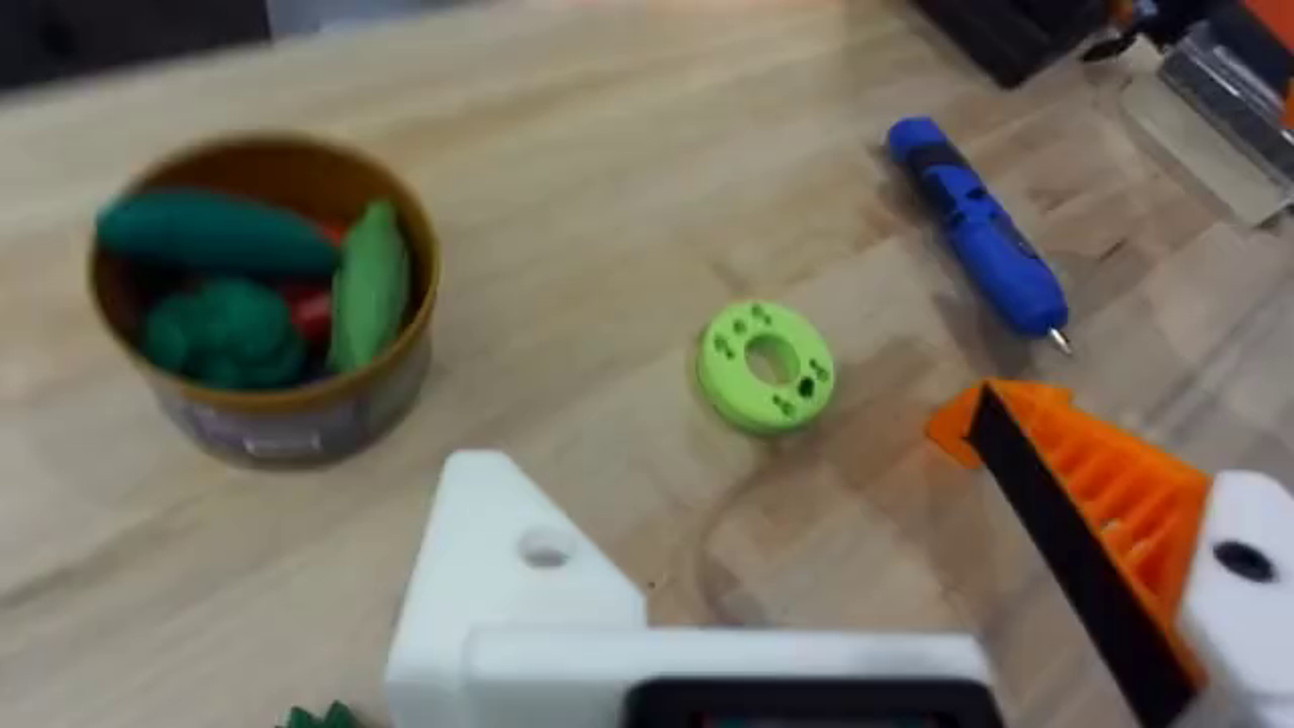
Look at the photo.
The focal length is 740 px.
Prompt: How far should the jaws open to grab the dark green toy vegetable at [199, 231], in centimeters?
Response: 3.3 cm.

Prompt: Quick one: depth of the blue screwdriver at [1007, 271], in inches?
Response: 21.3 in.

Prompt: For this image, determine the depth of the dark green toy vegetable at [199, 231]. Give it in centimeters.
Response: 30.9 cm.

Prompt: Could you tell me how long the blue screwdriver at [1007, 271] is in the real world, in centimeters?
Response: 22.5 cm.

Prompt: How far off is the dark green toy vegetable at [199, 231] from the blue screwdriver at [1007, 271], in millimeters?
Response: 511 mm.

